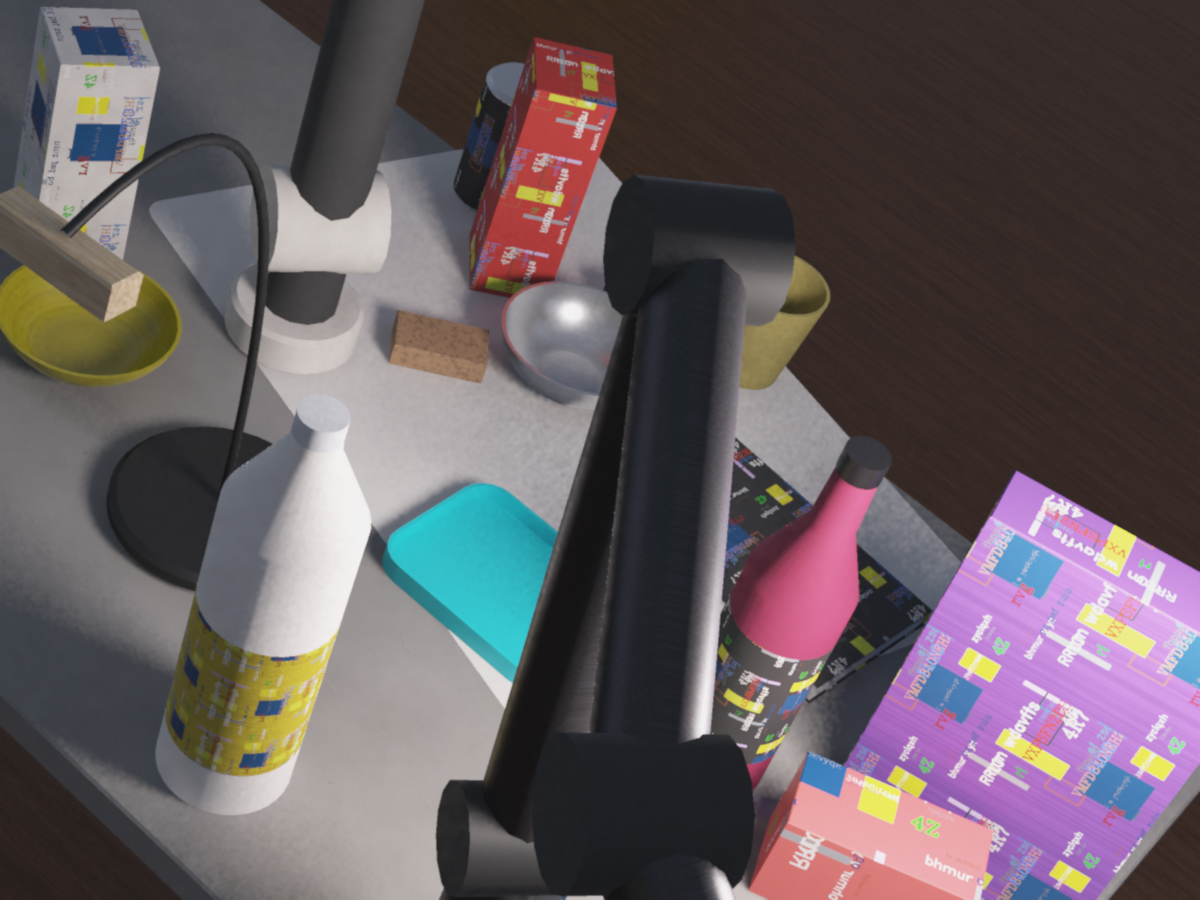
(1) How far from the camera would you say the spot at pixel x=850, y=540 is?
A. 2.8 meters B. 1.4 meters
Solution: B. 1.4 meters
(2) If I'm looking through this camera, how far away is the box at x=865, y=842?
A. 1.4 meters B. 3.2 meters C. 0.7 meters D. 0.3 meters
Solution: A. 1.4 meters
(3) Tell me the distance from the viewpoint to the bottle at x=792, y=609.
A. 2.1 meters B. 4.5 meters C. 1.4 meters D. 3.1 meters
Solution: C. 1.4 meters
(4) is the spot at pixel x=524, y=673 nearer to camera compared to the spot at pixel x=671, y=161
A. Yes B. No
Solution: A. Yes
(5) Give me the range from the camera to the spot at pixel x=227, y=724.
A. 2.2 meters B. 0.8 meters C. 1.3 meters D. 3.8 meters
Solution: C. 1.3 meters
